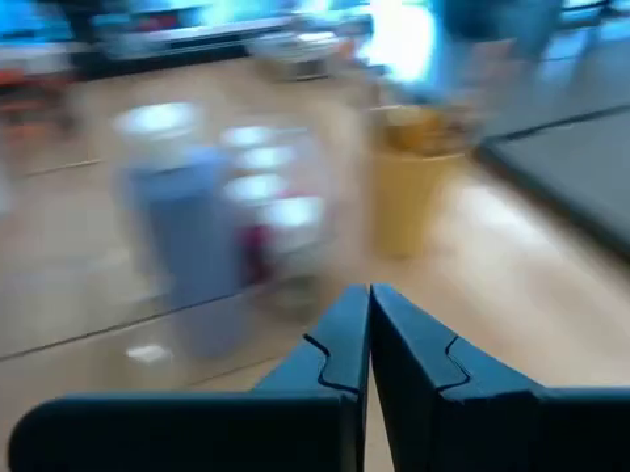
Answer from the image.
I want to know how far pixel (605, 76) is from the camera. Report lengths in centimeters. It's about 258.3 cm away.
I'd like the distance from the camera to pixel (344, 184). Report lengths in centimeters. Depth: 44.3 cm.
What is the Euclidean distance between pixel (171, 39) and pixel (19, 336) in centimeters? That's roughly 55.5 cm.
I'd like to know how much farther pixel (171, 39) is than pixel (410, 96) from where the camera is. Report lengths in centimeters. 12.8 cm farther.
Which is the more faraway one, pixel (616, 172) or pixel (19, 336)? Pixel (616, 172) sits farther back.
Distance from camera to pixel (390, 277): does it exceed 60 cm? No.
